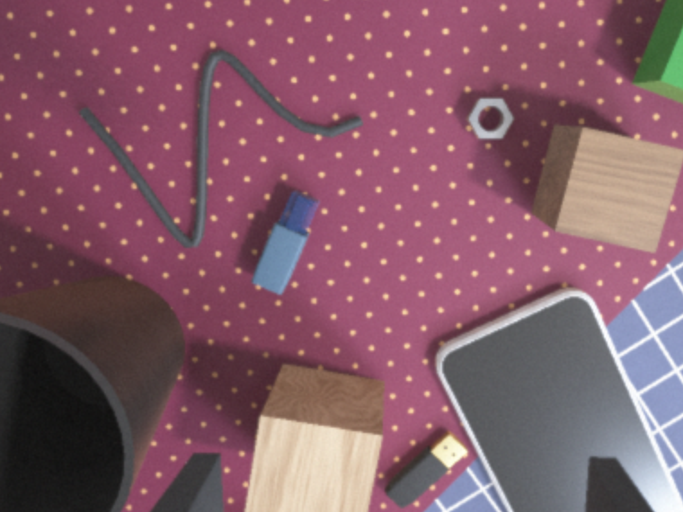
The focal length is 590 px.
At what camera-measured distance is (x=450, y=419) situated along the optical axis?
0.279m

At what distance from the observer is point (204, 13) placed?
245 mm

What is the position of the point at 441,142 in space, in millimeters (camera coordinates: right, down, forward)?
(43, -49, 248)

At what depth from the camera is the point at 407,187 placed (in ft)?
0.835

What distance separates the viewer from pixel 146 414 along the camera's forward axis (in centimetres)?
21.3

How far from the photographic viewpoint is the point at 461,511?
29.0 centimetres

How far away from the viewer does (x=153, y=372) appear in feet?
0.748

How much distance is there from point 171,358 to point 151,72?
0.118m

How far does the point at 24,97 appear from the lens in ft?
0.854

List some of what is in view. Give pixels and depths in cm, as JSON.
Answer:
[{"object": "nut", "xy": [502, 124], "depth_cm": 23.6}, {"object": "plug", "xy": [284, 243], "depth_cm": 25.3}, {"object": "cube", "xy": [606, 187], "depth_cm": 20.8}, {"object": "cup", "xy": [9, 423], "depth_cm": 25.8}, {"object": "block", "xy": [317, 453], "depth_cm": 23.5}, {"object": "phone", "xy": [547, 428], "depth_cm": 26.7}]

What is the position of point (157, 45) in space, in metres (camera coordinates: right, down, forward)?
(-0.075, -0.088, 0.250)

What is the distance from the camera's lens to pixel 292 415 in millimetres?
236
